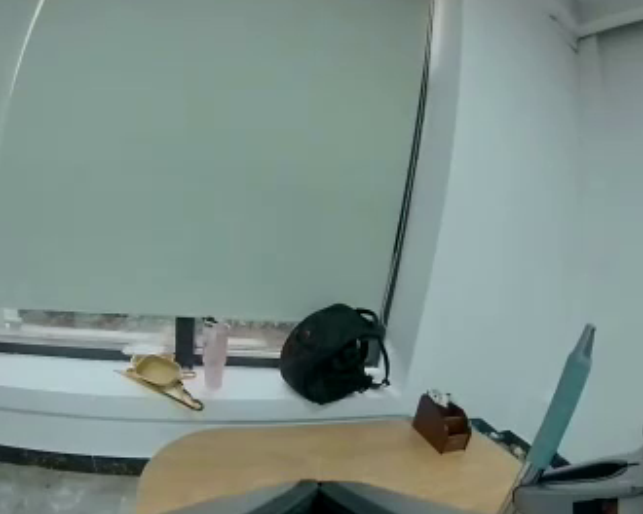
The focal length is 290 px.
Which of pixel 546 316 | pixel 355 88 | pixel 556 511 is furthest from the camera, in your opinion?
pixel 546 316

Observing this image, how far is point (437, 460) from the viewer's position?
0.625 meters

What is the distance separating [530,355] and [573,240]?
71.1cm

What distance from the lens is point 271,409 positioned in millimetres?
973

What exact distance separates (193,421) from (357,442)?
0.615 metres

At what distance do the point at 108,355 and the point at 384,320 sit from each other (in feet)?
4.203

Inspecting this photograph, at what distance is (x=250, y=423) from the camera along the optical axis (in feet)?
3.116

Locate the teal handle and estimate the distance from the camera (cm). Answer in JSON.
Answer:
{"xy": [562, 403], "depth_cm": 17.1}

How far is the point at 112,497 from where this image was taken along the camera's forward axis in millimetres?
703

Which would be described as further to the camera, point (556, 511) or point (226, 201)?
point (226, 201)

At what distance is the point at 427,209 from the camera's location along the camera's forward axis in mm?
1261

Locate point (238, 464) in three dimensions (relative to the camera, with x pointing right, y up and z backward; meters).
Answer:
(-0.185, -0.447, -0.523)

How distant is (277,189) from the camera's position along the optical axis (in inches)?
46.46

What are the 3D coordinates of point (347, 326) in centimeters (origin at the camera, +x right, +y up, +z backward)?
(9.7, -24.8, -104.9)

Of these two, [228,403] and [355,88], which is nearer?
[228,403]

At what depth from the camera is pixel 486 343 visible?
127.9cm

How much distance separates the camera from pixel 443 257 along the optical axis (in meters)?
1.169

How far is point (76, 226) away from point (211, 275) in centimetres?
55.1
